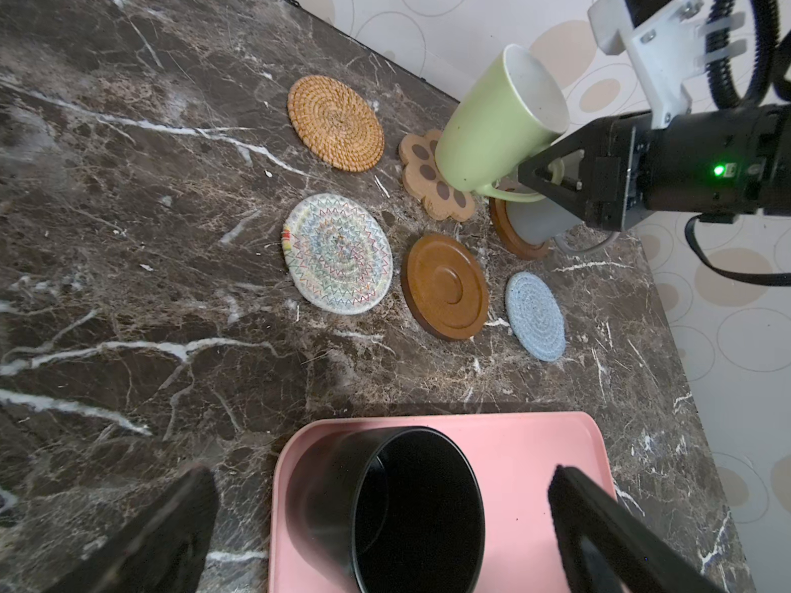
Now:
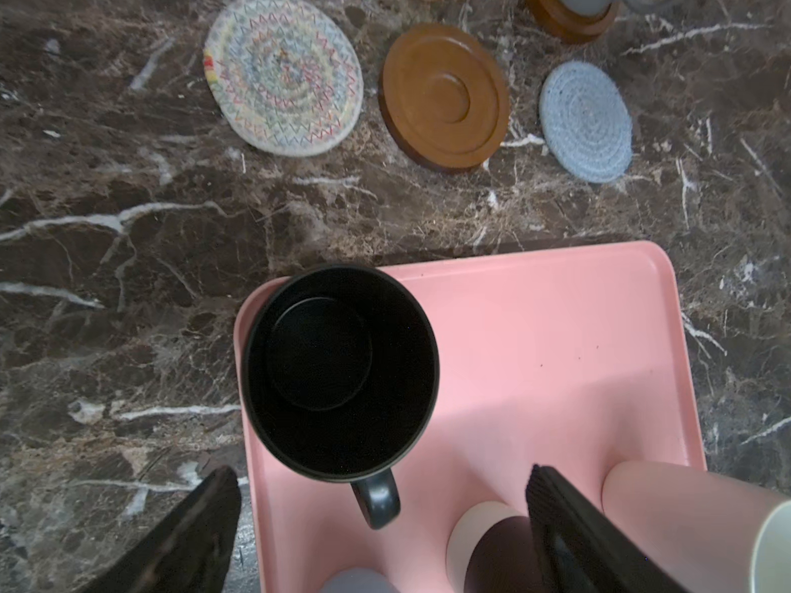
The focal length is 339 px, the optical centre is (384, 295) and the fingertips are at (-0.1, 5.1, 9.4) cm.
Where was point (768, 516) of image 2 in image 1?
out of view
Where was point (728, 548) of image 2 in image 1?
out of view
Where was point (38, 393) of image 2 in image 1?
[55, 530]
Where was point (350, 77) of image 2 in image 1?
[384, 261]
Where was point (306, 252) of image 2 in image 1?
[337, 395]
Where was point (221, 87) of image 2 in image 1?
[293, 253]
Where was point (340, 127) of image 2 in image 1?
[375, 296]
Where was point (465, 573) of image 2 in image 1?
out of view
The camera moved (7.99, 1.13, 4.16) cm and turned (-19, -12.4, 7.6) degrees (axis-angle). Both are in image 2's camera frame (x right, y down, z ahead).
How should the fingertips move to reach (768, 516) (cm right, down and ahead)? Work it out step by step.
In image 1: out of view, so can't triangulate
Depth by eye: about 19.0 cm
Right of the camera: about 21.7 cm
Down from the camera: about 11.6 cm
Offset = (right, down, depth) - fingertips = (21.7, 11.6, 19.0) - (-0.1, 5.1, 9.4) = (21.8, 6.5, 9.6) cm
Between the fingers? no
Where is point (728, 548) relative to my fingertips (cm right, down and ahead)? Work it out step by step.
In image 1: out of view, so can't triangulate
Depth by eye: about 19.5 cm
Right of the camera: about 19.9 cm
Down from the camera: about 13.7 cm
Offset = (right, down, depth) - fingertips = (19.9, 13.7, 19.5) - (-0.1, 5.1, 9.4) = (20.0, 8.6, 10.1) cm
Between the fingers? no
